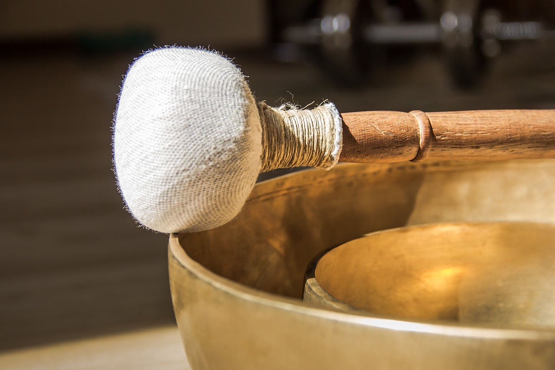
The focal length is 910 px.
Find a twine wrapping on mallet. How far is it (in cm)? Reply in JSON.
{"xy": [299, 136], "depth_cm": 34.1}
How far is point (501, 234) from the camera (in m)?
0.39
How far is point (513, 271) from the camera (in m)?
0.39
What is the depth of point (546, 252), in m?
0.38
